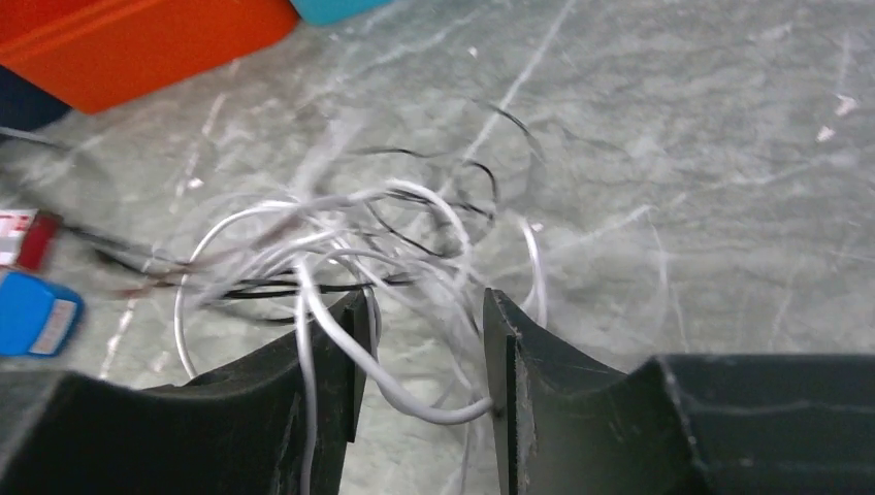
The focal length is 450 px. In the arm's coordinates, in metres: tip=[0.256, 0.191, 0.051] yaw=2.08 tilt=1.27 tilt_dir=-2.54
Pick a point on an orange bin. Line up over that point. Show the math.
Orange bin: at (101, 51)
Where the gripper would land: (461, 328)
Error right in the image: about -0.213 m
Error up in the image: about 0.173 m
Image right, in the arm's axes = (cos(yaw), sin(yaw)) = (cos(2.08), sin(2.08)) = (-0.487, 0.873)
Image up, in the arm's axes = (-sin(yaw), cos(yaw)) = (-0.873, -0.487)
Move = error right * image right + error up * image up = -0.213 * (-0.487, 0.873) + 0.173 * (-0.873, -0.487) = (-0.047, -0.270) m
Goal = tip + move = (0.256, 0.191) + (-0.047, -0.270) = (0.209, -0.079) m
Length of the move = sqrt((-0.047)^2 + (-0.270)^2) = 0.274 m
Lined up already (within 0.02 m)? 0.274 >= 0.02, so no
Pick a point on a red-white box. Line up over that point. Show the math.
Red-white box: at (28, 226)
Where the gripper would land: (461, 328)
Error right in the image: about -0.264 m
Error up in the image: about 0.072 m
Image right, in the arm's axes = (cos(yaw), sin(yaw)) = (cos(2.08), sin(2.08)) = (-0.487, 0.873)
Image up, in the arm's axes = (-sin(yaw), cos(yaw)) = (-0.873, -0.487)
Move = error right * image right + error up * image up = -0.264 * (-0.487, 0.873) + 0.072 * (-0.873, -0.487) = (0.066, -0.266) m
Goal = tip + move = (0.256, 0.191) + (0.066, -0.266) = (0.322, -0.075) m
Length of the move = sqrt(0.066^2 + (-0.266)^2) = 0.274 m
Lined up already (within 0.02 m)? 0.274 >= 0.02, so no
